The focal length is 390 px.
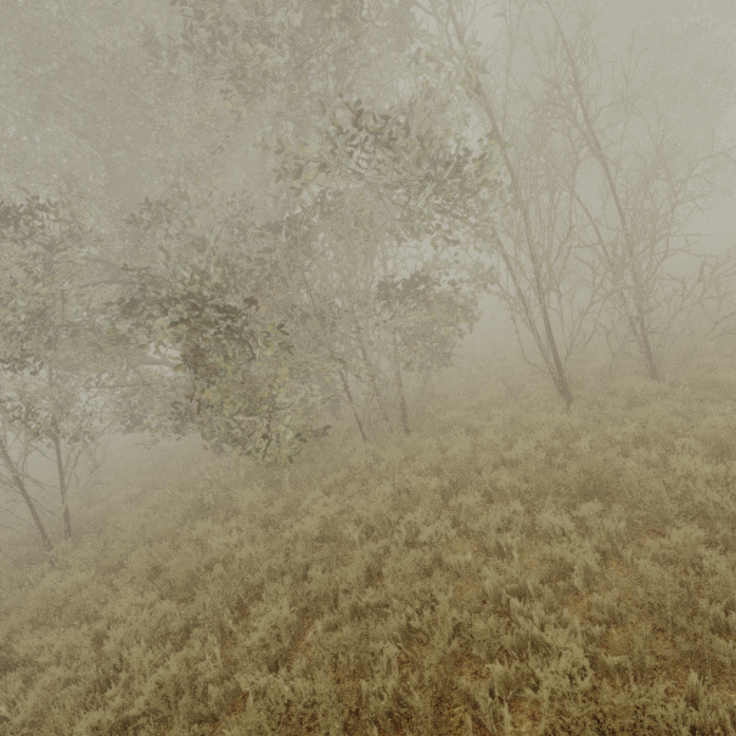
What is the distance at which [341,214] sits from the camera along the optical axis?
9.01 metres

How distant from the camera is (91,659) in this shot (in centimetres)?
562

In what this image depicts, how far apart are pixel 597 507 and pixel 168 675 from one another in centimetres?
565

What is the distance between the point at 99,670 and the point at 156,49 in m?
9.78

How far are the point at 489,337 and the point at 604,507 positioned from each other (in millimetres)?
13206

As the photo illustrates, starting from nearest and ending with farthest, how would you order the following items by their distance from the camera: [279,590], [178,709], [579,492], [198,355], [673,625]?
[673,625] → [178,709] → [279,590] → [579,492] → [198,355]

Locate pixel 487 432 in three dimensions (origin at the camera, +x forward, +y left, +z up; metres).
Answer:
(7.74, -2.37, -1.28)

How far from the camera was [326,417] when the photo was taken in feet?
40.4

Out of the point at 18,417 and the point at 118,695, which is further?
the point at 18,417

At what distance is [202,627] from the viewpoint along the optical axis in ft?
17.2

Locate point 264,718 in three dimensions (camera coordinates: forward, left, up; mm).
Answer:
(3779, 988, -3349)

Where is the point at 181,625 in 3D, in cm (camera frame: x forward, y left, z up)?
(561, 265, -367)

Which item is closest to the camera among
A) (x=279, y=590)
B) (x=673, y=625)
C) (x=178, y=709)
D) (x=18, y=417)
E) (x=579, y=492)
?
(x=673, y=625)

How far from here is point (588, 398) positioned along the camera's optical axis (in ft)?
27.4

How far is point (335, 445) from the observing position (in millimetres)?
10199

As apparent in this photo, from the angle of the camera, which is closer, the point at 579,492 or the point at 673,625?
the point at 673,625

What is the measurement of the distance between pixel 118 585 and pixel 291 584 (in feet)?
11.0

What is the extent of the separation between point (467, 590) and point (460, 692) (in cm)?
138

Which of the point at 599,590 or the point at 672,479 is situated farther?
the point at 672,479

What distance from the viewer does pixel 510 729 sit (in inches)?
133

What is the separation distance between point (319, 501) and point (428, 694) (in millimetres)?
4273

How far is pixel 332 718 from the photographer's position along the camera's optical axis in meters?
3.40
